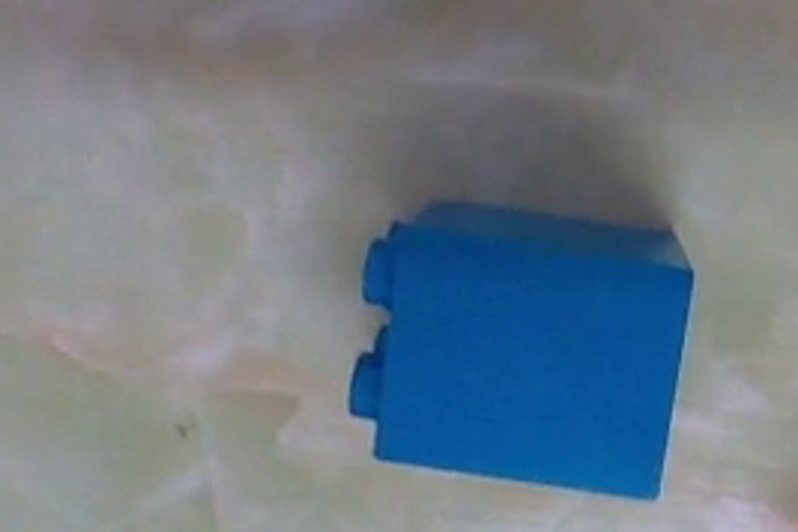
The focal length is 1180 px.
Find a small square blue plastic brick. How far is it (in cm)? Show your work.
Pixel: (524, 360)
Opposite edges: (383, 326), (676, 368)
Apparent span = sqrt((676 - 383)^2 + (368 - 326)^2) = 296 px
True span: about 3.9 cm
Distance = focal length * true span / apparent span = 1180 * 3.9 / 296 = 15.5 cm
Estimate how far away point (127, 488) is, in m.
0.19
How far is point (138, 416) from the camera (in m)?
0.19
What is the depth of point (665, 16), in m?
0.18
